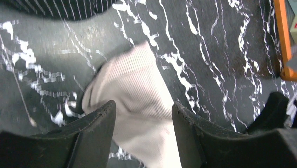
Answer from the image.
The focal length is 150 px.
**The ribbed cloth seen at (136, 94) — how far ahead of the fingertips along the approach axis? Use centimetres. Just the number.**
1.3

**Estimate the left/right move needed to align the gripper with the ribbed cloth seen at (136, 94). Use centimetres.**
left by 0.7

